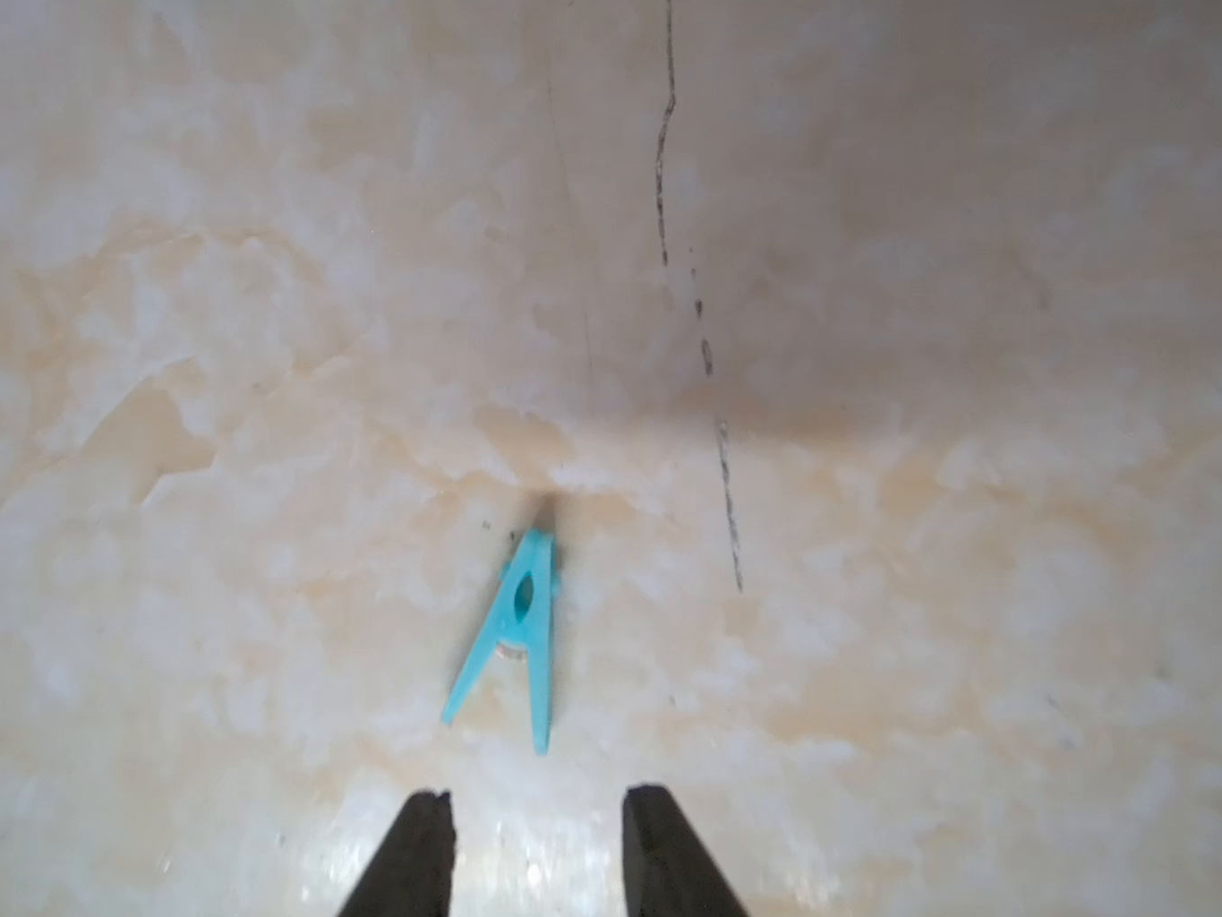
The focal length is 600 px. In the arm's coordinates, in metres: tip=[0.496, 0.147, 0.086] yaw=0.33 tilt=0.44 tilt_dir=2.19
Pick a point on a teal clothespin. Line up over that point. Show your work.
Teal clothespin: at (521, 613)
Where the gripper would land: (566, 676)
Offset right in the picture ≈ -0.012 m
Offset up in the picture ≈ 0.019 m
Picture right, in the arm's axes = (cos(yaw), sin(yaw)) = (cos(0.33), sin(0.33)) = (0.946, 0.324)
Picture up, in the arm's axes = (-sin(yaw), cos(yaw)) = (-0.324, 0.946)
Move = offset right * picture right + offset up * picture up = -0.012 * (0.946, 0.324) + 0.019 * (-0.324, 0.946) = (-0.018, 0.014) m
Goal = tip + move = (0.496, 0.147) + (-0.018, 0.014) = (0.478, 0.161) m
Distance to move = sqrt((-0.018)^2 + 0.014^2) = 0.023 m
Lined up to begin with (within 0.02 m)? 0.023 >= 0.02, so no
